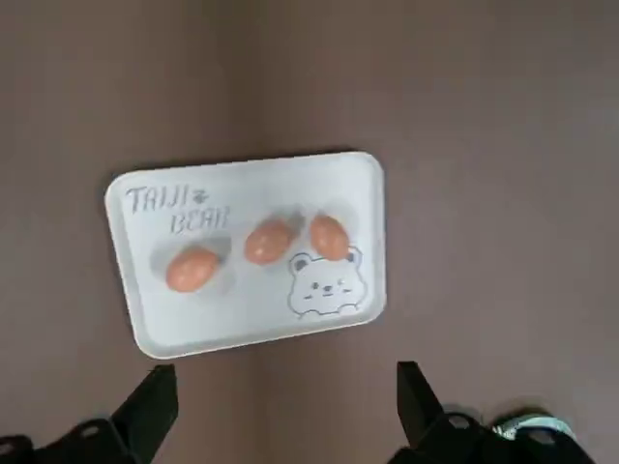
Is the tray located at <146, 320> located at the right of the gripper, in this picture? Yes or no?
No.
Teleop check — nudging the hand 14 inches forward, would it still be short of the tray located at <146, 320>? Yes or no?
No.
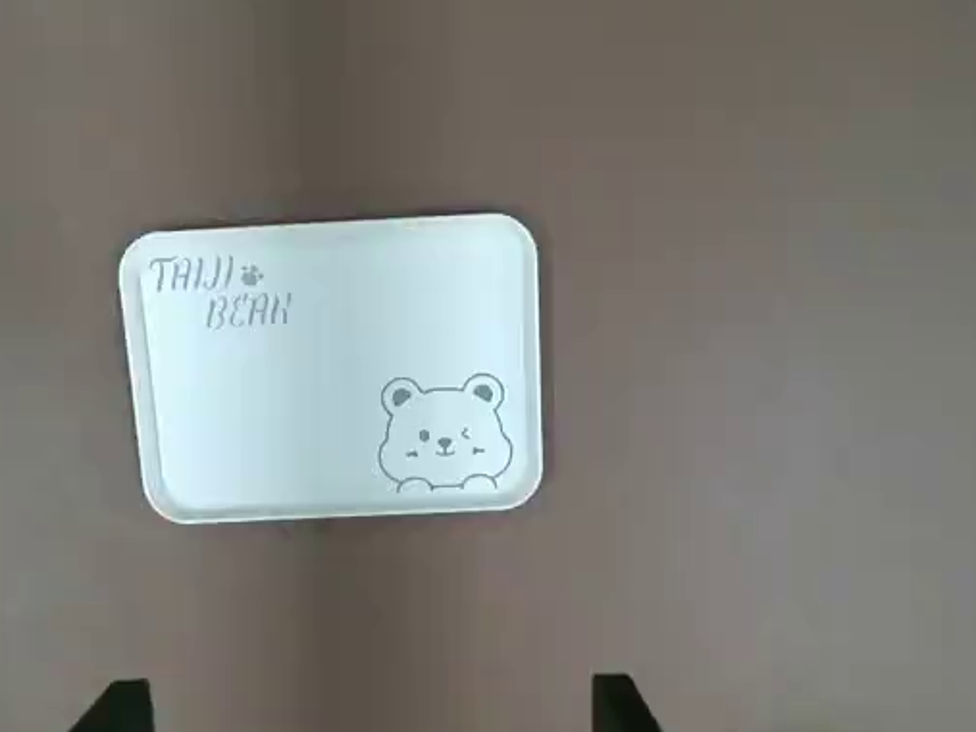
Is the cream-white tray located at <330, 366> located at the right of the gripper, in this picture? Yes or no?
No.
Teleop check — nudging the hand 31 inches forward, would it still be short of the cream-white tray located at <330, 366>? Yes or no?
No.
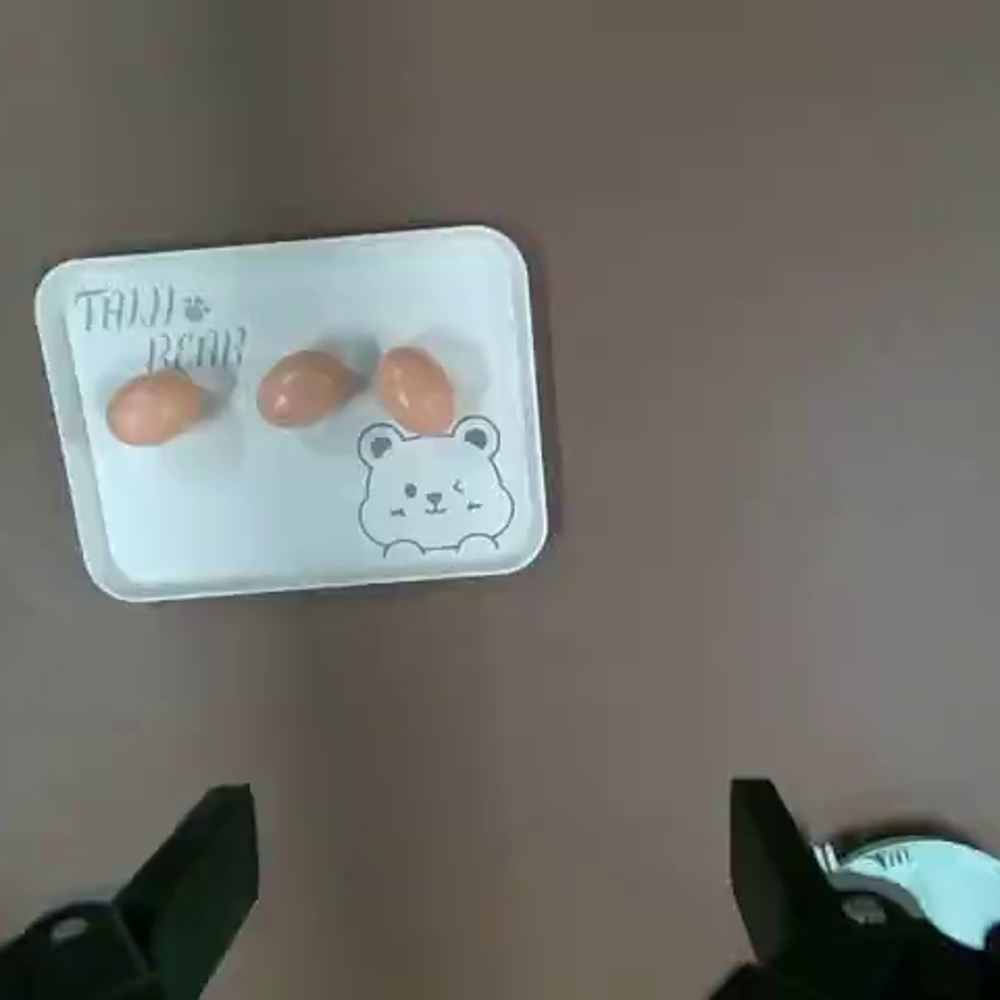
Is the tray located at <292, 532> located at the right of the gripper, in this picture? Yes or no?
No.
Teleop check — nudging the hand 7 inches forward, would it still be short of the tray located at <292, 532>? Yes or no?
Yes.
